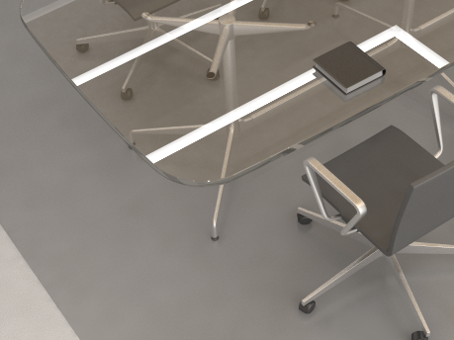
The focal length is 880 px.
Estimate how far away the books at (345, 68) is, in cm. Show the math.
Edges: (314, 59), (384, 74)
Real size: about 24.1 cm
Size in the image = sqrt((384 - 314)^2 + (74 - 59)^2) = 72 px
Distance from the camera = focal length * real size / size in the image = 880 * 24.1 / 72 = 294.6 cm
